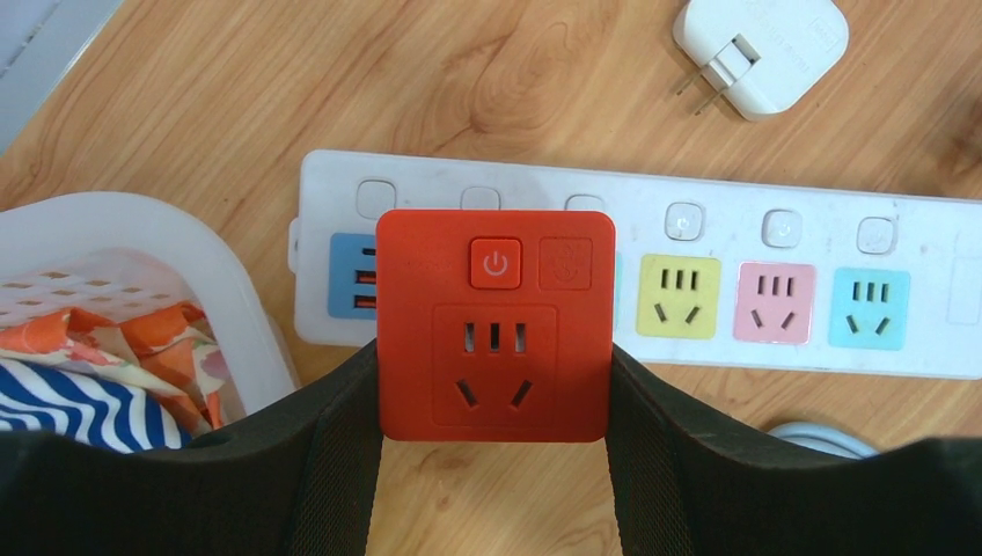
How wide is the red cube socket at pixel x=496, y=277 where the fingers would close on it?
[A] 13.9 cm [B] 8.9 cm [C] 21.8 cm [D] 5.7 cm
D
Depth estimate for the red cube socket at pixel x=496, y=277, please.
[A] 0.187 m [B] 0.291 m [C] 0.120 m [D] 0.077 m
C
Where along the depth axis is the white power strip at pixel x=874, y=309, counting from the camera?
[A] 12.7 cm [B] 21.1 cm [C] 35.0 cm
B
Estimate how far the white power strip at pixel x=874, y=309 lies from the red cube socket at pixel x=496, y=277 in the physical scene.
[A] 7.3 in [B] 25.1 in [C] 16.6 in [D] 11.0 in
A
